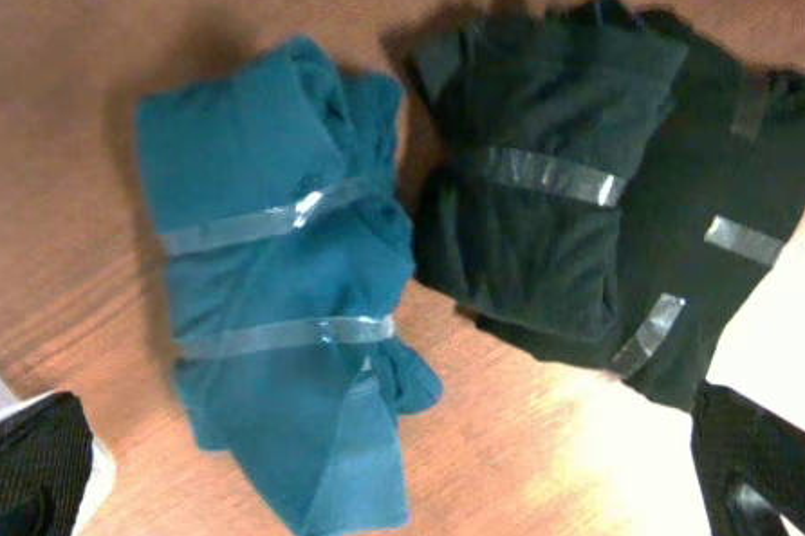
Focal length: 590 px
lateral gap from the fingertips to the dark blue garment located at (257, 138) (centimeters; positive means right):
-5
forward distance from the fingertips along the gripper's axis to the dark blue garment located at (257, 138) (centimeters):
18
